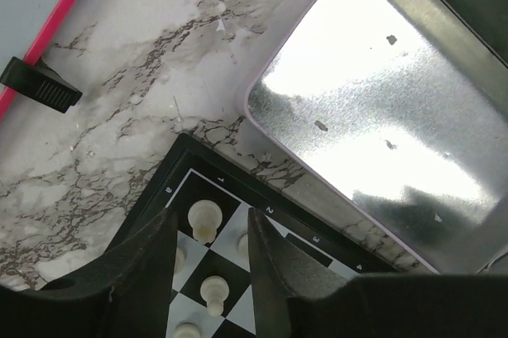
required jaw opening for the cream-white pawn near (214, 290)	1.5 cm
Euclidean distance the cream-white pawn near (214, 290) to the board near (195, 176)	6.4 cm
